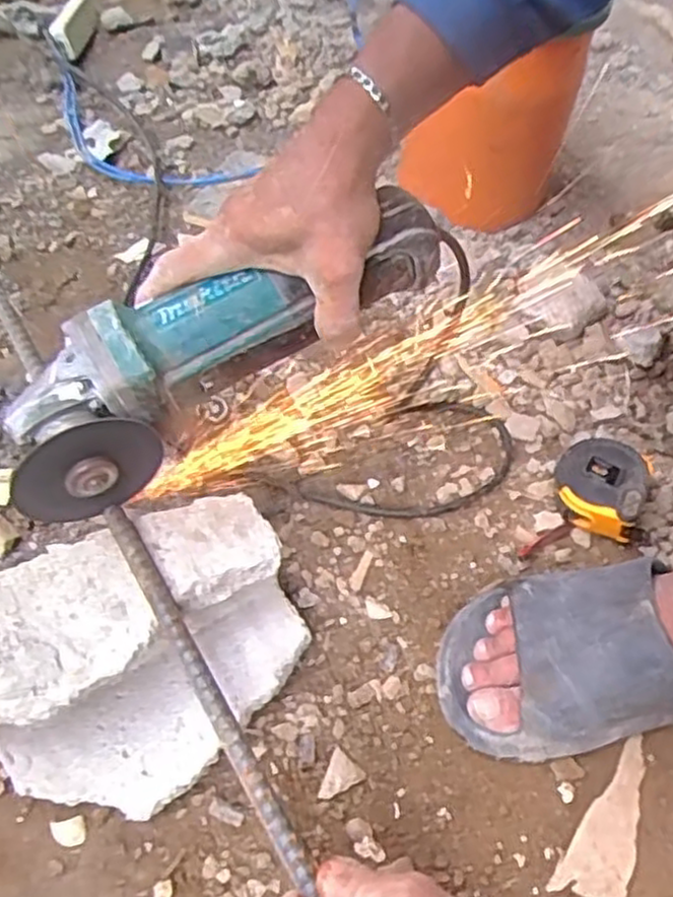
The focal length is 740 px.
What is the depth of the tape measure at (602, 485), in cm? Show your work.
Edge pixels: (604, 438), (605, 538)
Actual size: about 7.8 cm
Size in the image = sqrt((605 - 604)^2 + (538 - 438)^2) = 100 px
Depth = focal length * actual size / size in the image = 740 * 7.8 / 100 = 57.7 cm
